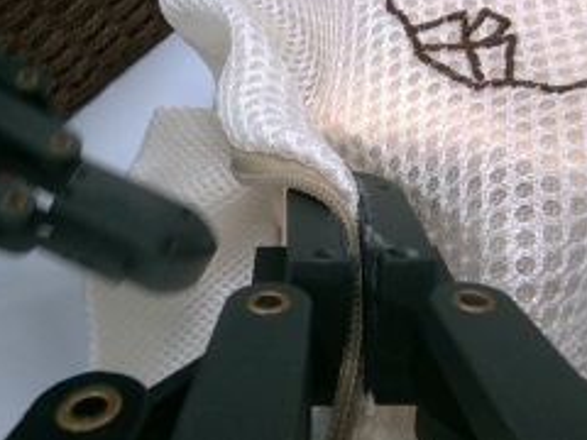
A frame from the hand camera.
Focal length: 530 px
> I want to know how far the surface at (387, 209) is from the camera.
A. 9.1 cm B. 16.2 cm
A
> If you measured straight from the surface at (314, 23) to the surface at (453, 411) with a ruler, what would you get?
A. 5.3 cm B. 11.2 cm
B
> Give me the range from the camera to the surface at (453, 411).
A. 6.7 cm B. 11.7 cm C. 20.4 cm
A
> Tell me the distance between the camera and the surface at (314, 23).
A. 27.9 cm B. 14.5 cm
B
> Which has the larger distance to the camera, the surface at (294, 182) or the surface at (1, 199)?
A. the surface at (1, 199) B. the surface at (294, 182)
A
